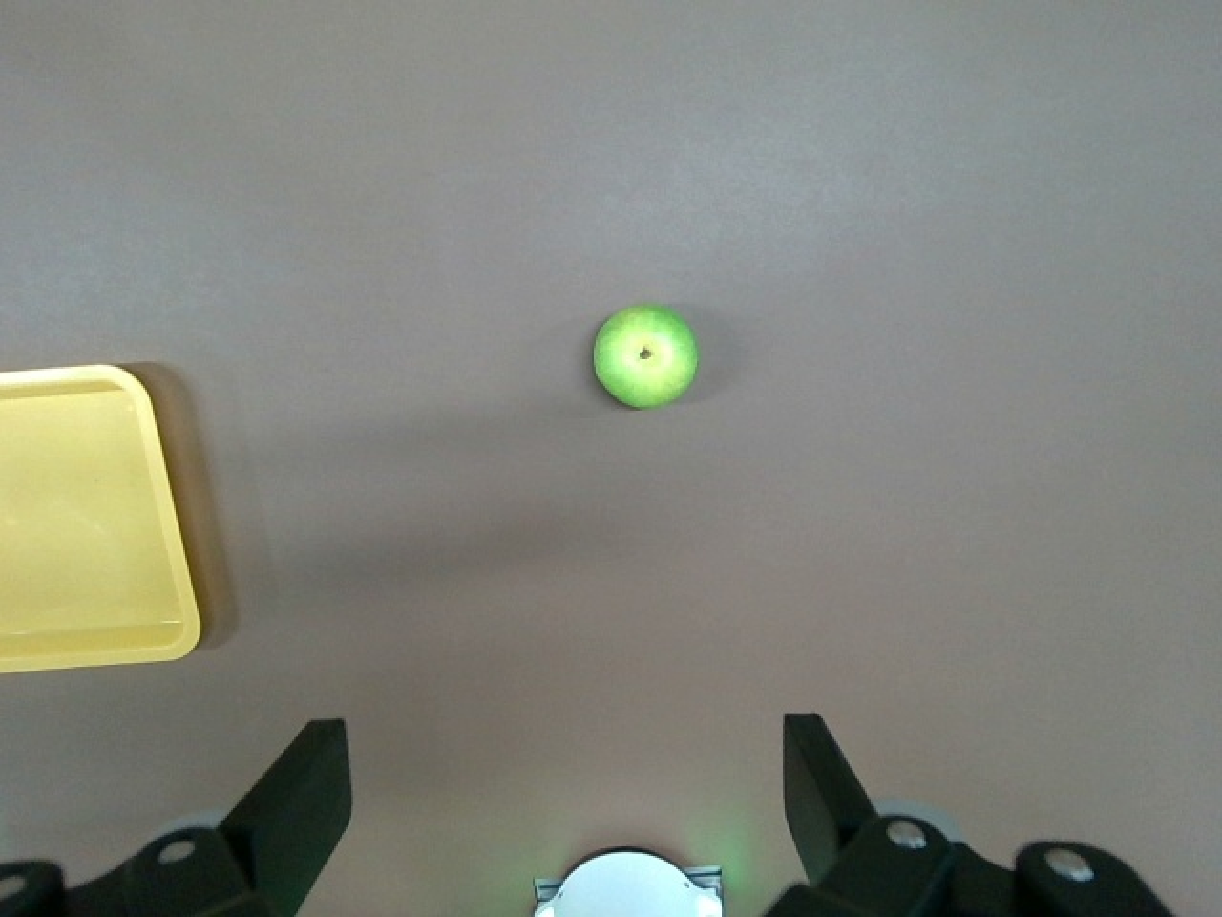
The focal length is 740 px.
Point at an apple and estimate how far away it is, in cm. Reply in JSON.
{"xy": [646, 360], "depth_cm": 54.6}
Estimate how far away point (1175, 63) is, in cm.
55.1
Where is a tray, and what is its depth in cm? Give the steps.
Location: (77, 516)
Edge pixels: (79, 368), (102, 665)
Size in pixels = sqrt((102 - 79)^2 + (665 - 368)^2) = 298 px
Real size ≈ 26.7 cm
Distance from the camera = focal length * real size / size in pixels = 740 * 26.7 / 298 = 66.3 cm
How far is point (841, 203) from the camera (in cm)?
57.9
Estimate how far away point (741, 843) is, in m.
0.712
